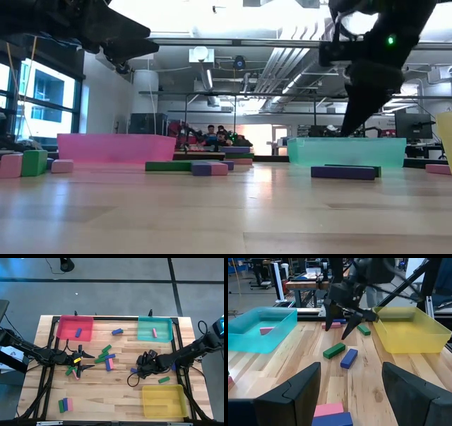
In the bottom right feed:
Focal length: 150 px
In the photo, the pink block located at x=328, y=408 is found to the left of the gripper.
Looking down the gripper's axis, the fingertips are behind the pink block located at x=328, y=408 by 126 mm.
